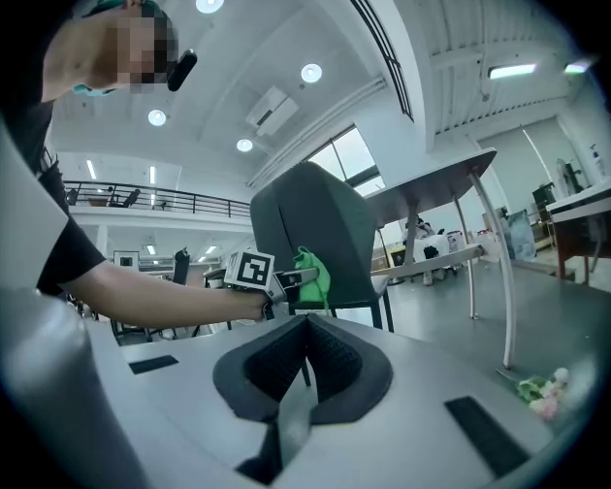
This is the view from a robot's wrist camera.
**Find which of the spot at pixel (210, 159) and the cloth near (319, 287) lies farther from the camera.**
Of the pair the spot at pixel (210, 159) and the cloth near (319, 287), the one farther out is the spot at pixel (210, 159).

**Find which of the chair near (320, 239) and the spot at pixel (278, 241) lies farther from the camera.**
Of the pair the chair near (320, 239) and the spot at pixel (278, 241), the one farther out is the spot at pixel (278, 241).

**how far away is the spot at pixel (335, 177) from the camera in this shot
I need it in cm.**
The distance between the lens and the spot at pixel (335, 177) is 36.5 cm.

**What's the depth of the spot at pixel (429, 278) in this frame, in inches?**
The camera sees the spot at pixel (429, 278) at a depth of 58.6 in.

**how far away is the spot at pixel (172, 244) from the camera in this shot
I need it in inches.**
The spot at pixel (172, 244) is at a depth of 182.3 in.

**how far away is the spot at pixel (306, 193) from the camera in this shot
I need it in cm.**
In this image, the depth of the spot at pixel (306, 193) is roughly 38.2 cm.

